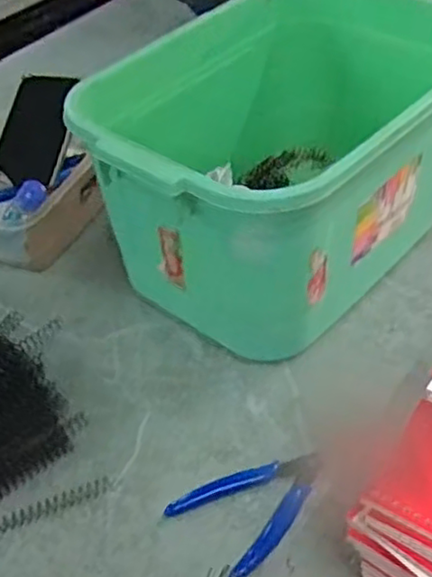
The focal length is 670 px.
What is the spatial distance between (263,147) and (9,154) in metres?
0.286

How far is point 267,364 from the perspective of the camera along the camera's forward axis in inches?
22.46

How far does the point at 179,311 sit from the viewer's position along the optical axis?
23.36 inches

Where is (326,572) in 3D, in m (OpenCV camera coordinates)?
(0.076, 0.193, 0.436)

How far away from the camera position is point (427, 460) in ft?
1.213

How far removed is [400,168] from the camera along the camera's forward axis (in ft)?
1.784

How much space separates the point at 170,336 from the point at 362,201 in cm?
21.2

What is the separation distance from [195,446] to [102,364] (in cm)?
12.4

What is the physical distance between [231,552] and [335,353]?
0.201 meters

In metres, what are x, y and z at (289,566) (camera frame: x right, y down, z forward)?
(0.051, 0.190, 0.438)

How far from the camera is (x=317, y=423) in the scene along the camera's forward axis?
1.709 ft

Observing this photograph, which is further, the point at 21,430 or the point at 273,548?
the point at 21,430

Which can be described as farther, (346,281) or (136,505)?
(346,281)

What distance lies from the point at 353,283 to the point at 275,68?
26.8 centimetres

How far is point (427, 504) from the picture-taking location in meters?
0.350

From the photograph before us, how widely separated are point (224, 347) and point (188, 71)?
0.260 m

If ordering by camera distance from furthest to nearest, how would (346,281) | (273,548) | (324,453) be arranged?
1. (346,281)
2. (324,453)
3. (273,548)

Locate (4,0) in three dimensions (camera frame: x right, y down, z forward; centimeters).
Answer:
(-56.1, -75.7, 185.2)

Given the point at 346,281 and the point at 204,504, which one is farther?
the point at 346,281

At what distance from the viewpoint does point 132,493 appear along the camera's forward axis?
1.611ft

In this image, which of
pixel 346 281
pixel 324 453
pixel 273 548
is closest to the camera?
pixel 273 548

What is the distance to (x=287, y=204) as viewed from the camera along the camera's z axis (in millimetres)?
444

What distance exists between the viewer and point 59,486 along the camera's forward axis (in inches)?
19.77
